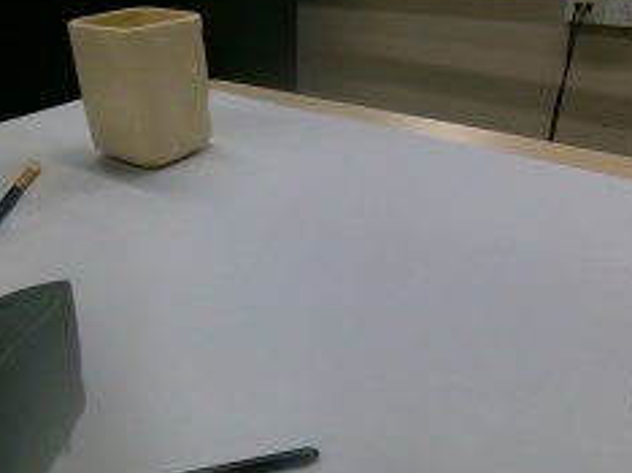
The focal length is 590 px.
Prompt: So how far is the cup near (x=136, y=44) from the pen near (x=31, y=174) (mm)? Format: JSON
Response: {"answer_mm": 138}

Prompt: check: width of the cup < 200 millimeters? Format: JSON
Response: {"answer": true}

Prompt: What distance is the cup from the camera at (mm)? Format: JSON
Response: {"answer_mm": 422}

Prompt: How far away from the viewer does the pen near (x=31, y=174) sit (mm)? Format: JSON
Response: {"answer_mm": 468}

